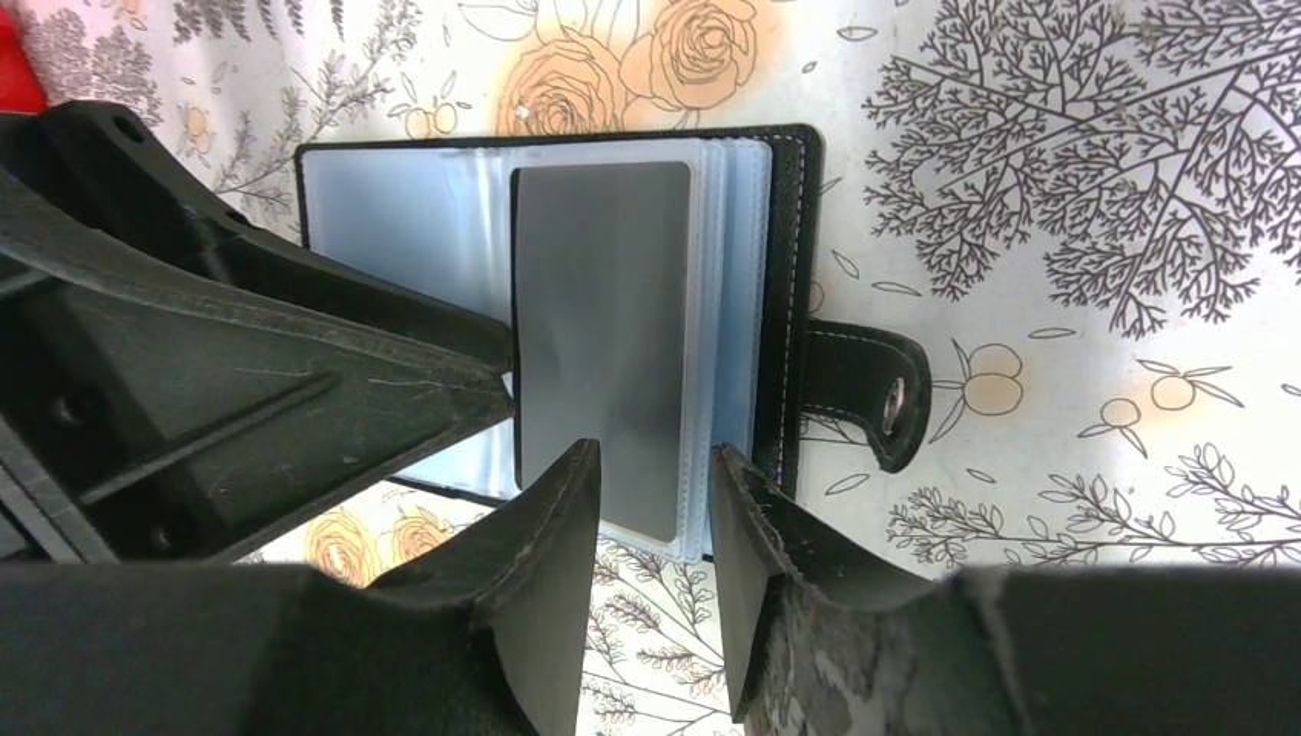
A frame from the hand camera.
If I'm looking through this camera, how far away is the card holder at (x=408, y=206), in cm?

19.2 centimeters.

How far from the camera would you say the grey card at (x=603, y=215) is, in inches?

5.9 inches.

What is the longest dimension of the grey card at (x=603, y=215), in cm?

8.5 centimeters.

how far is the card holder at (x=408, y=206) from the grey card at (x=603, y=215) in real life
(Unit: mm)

74 millimeters.

